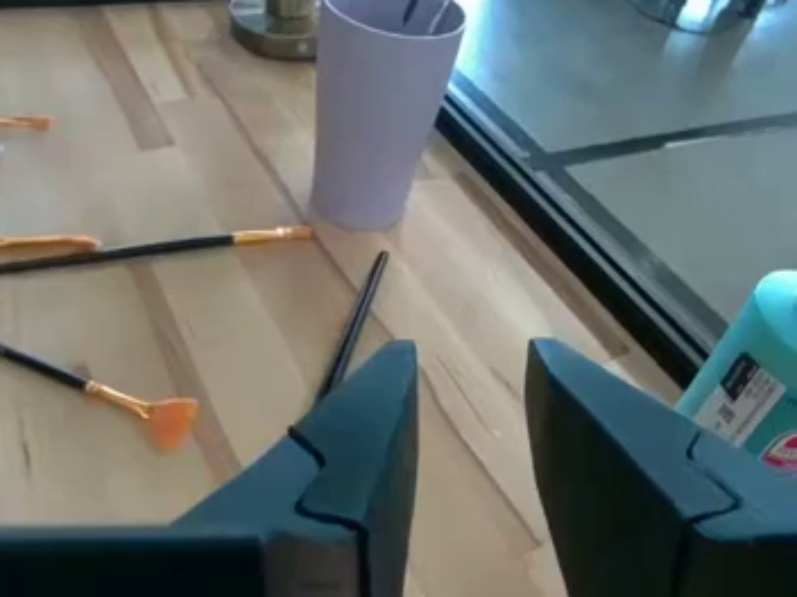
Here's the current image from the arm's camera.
Operator: What's the left-right and up-down distance between where the gripper is pointing and the thin brush seen at x=166, y=414, in mm?
Robot: Left: 120 millimetres; down: 123 millimetres.
Operator: Which way to the lilac cup from the tool tip, left or right?
Robot: Left.
Operator: how far is the lilac cup off the gripper line vertically in the hand cam
Report lengths in mm.
Robot: Up: 13 millimetres.
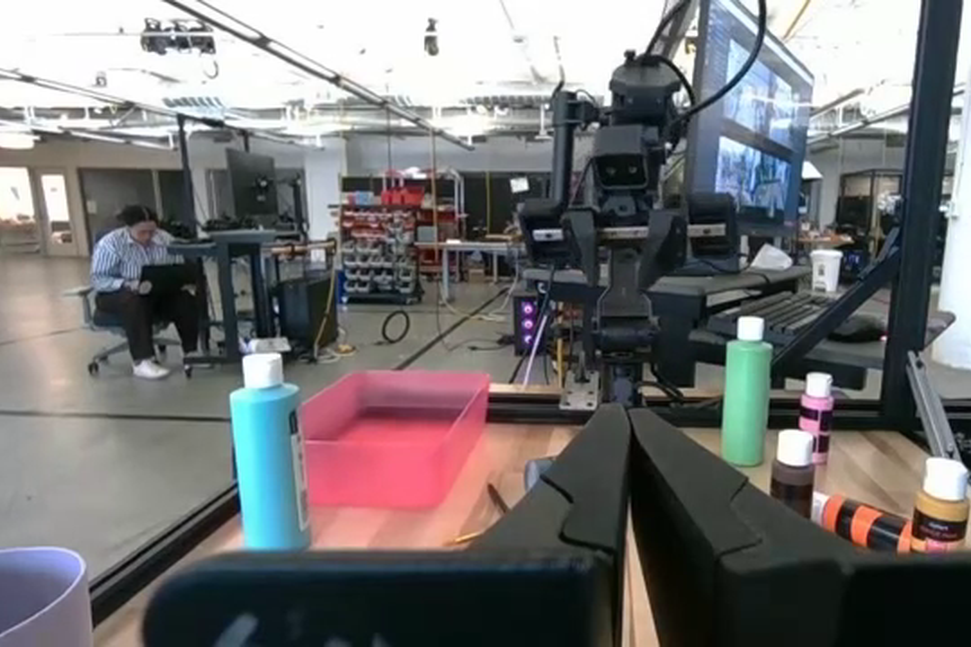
Operator: Which way to the blue bottle from the tool tip, left or right?
Robot: Left.
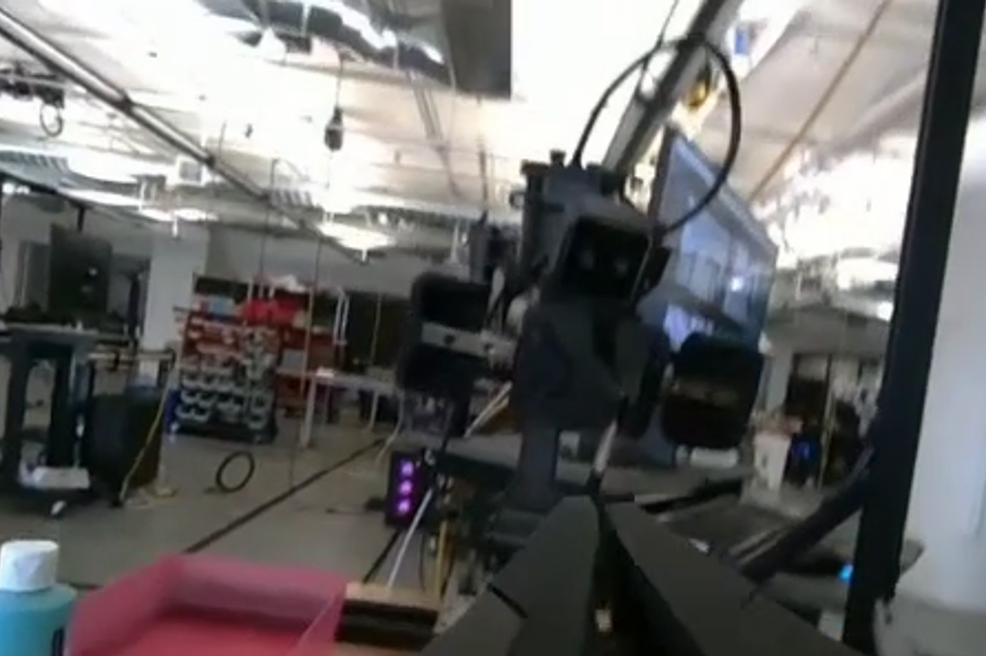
Operator: Which way to the blue bottle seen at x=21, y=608 from the tool tip, left or right?
Robot: Left.
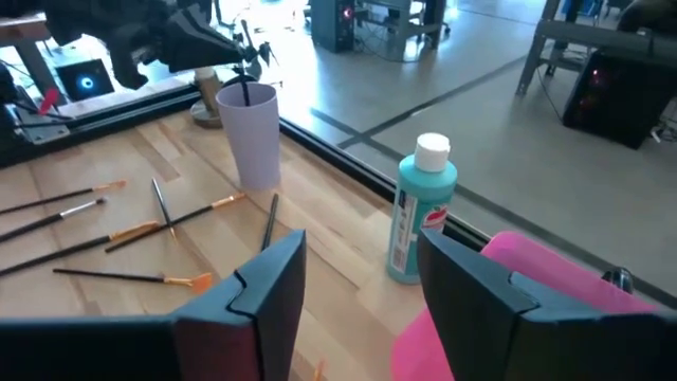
Operator: Which way to the pink tray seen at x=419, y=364 from the tool tip, left or right?
Robot: Right.
